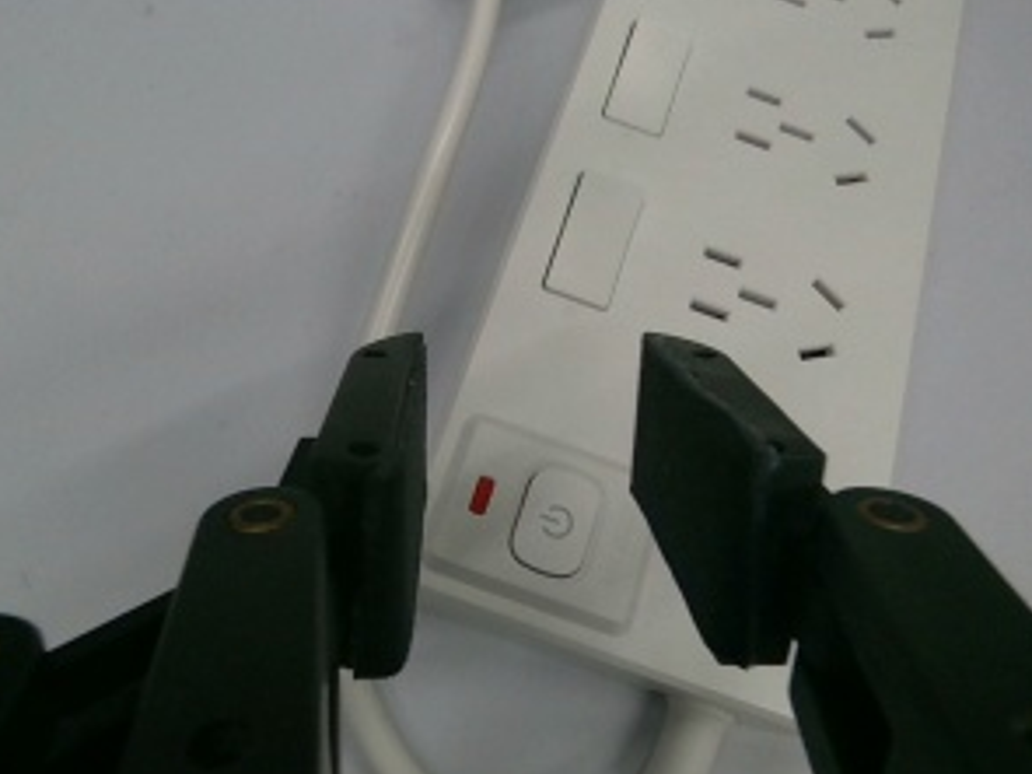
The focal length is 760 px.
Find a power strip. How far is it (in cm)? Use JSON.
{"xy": [722, 225], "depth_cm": 15.7}
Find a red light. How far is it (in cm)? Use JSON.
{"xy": [481, 495], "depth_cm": 13.3}
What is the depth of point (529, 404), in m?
0.141
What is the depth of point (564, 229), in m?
0.154
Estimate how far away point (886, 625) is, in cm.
6.1
